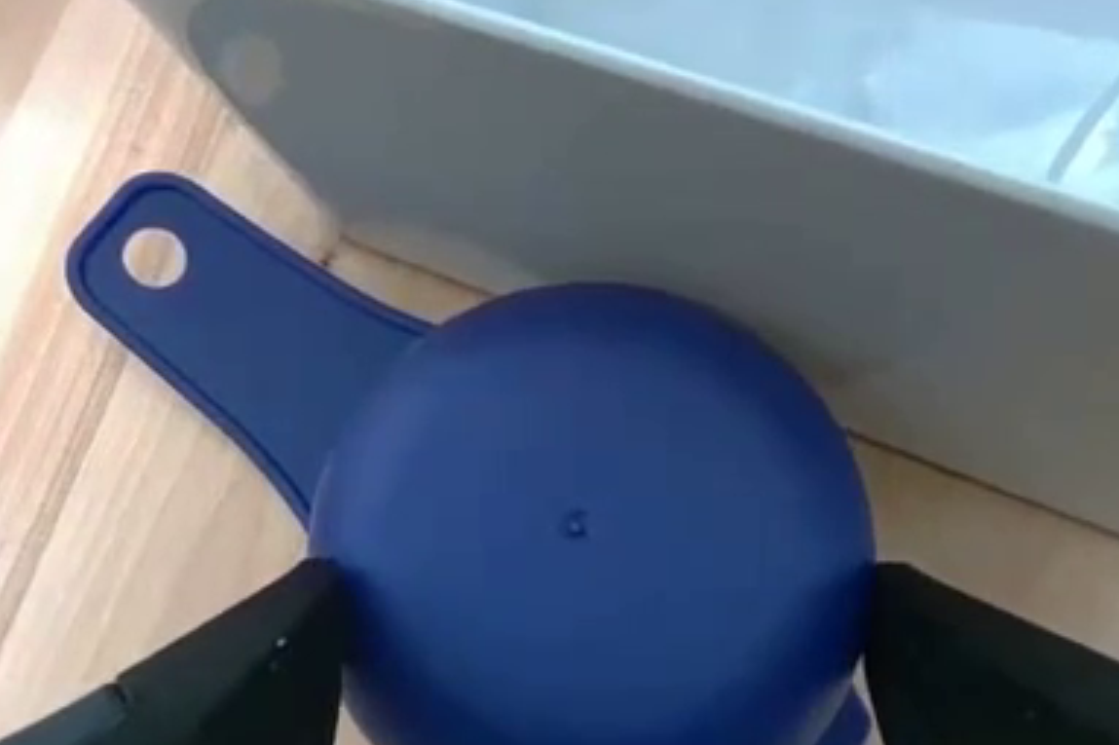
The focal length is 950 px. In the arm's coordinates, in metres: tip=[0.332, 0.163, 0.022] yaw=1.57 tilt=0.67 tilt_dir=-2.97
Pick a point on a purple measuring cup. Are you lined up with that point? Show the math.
Purple measuring cup: at (585, 568)
Going straight down, the gripper lands at: (619, 617)
Gap right in the image: about -0.003 m
Gap up in the image: about 0.003 m
Image right, in the arm's axes = (cos(yaw), sin(yaw)) = (cos(1.57), sin(1.57)) = (0.001, 1.000)
Image up, in the arm's axes = (-sin(yaw), cos(yaw)) = (-1.000, 0.001)
Move = gap right * image right + gap up * image up = -0.003 * (0.001, 1.000) + 0.003 * (-1.000, 0.001) = (-0.003, -0.003) m
New position = tip + move = (0.332, 0.163) + (-0.003, -0.003) = (0.329, 0.160) m
Distance to move = sqrt((-0.003)^2 + (-0.003)^2) = 0.004 m
Lined up (within 0.02 m)? 0.004 < 0.02, so yes
